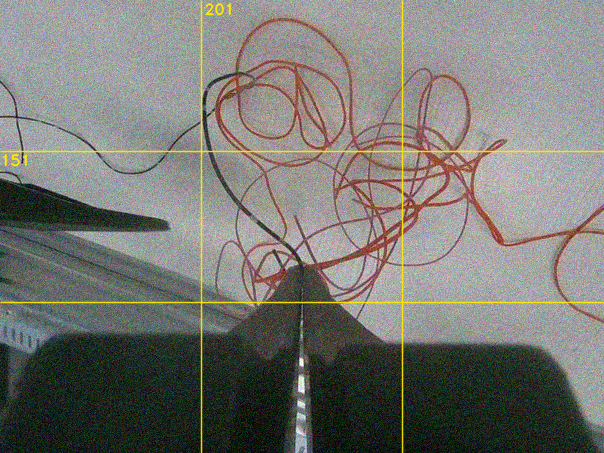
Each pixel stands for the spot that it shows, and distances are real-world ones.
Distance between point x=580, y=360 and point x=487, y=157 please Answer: ~19.6 cm.
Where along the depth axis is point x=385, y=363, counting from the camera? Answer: ~3.2 cm.
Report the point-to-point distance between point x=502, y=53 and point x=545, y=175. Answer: ~9.5 cm.
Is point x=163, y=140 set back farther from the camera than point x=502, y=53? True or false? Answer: True.
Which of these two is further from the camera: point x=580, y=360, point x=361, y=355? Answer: Point x=580, y=360.
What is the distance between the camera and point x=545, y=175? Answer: ~27.6 cm.
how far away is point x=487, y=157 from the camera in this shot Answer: ~27.9 cm.
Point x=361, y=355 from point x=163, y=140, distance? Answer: ~32.6 cm.
